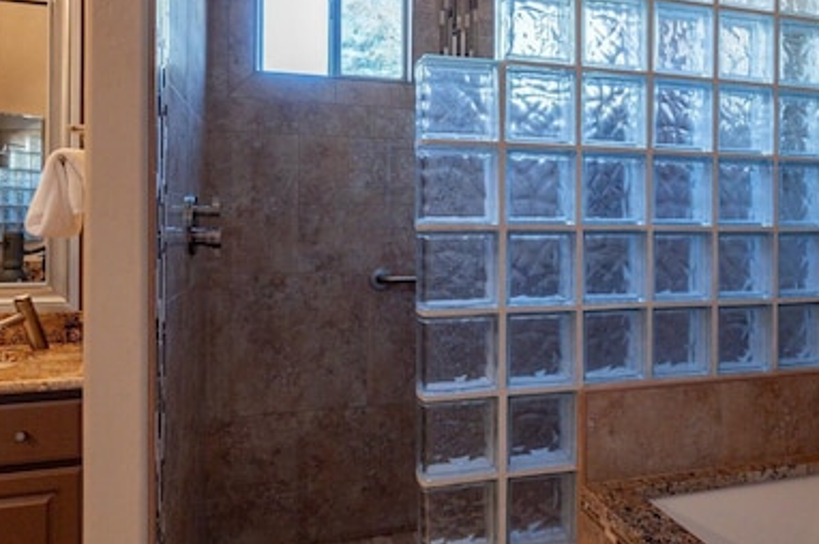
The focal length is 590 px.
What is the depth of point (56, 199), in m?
1.71
